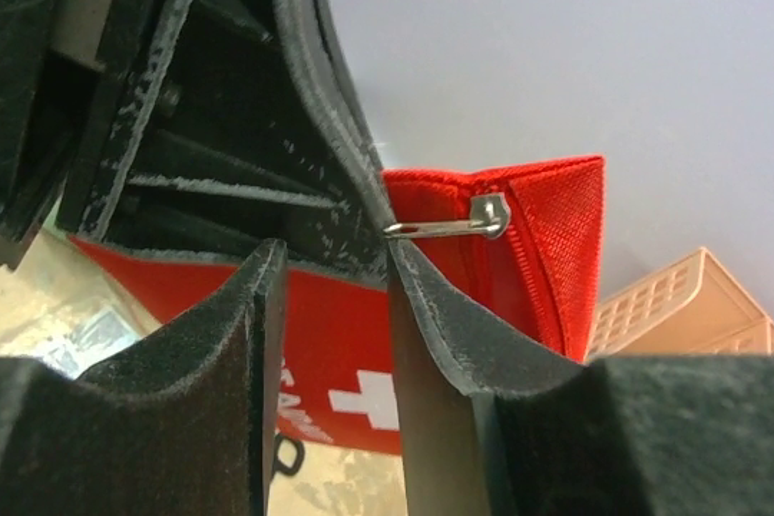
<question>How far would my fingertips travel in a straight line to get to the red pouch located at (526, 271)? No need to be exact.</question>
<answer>46 mm</answer>
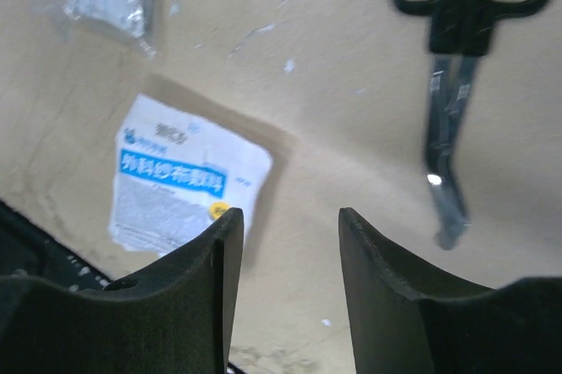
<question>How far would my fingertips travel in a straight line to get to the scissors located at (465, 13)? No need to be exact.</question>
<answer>109 mm</answer>
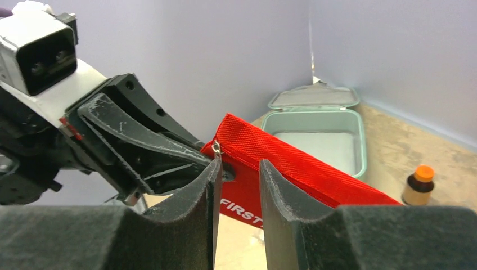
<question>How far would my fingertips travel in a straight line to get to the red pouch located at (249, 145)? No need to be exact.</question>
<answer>22 mm</answer>
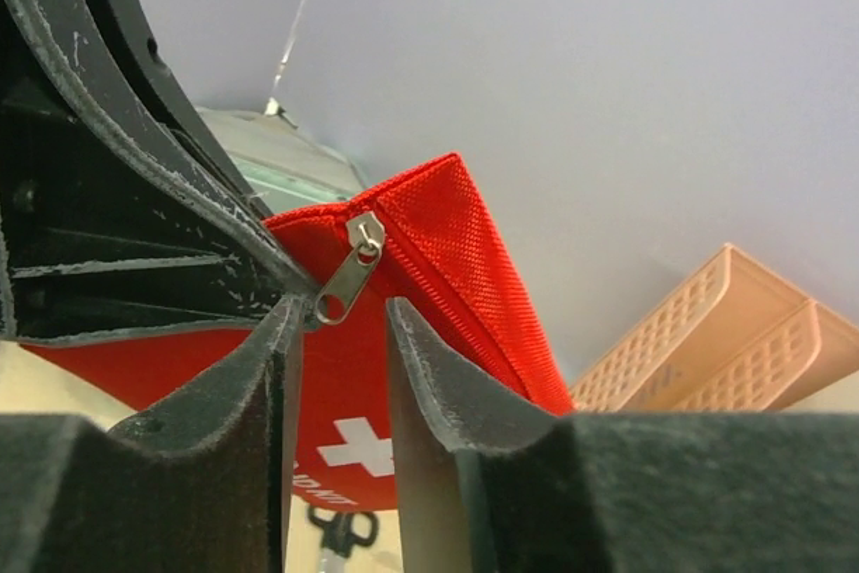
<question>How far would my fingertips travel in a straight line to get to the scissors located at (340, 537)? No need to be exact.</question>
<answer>419 mm</answer>
